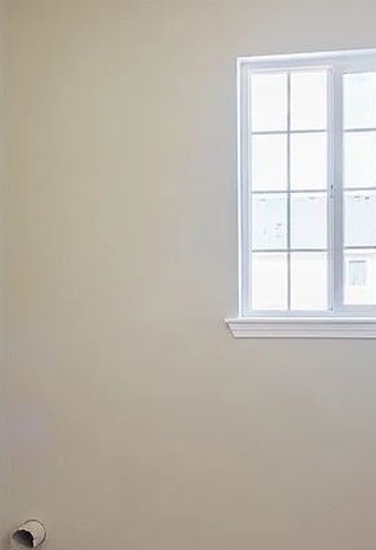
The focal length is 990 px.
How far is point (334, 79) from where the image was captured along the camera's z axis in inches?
164

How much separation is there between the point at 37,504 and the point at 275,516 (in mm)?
1029

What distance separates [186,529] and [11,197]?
5.30 ft

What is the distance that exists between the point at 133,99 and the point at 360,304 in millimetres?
1272

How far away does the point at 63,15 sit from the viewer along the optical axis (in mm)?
4299

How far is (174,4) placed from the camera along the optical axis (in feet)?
13.8

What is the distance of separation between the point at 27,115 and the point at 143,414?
1384 millimetres

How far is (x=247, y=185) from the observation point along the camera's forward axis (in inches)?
166

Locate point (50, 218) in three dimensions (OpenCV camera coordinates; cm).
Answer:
(-60, -24, 429)

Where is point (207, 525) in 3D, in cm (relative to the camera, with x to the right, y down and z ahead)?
(8, 105, 415)

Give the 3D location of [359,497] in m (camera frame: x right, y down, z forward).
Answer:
(0.69, 0.90, 4.04)

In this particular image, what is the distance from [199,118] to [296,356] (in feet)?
3.47

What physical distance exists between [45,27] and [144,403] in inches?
65.9

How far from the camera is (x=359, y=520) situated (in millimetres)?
4036

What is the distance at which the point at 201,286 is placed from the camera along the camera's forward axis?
13.7 feet

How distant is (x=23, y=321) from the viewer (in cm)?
430

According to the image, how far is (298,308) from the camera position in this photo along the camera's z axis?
4170mm

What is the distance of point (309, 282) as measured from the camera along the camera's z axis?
13.7 ft
